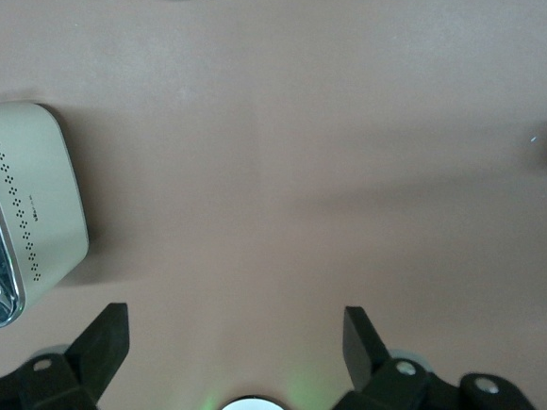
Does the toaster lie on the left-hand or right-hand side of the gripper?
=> left
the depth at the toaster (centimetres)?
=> 40.6
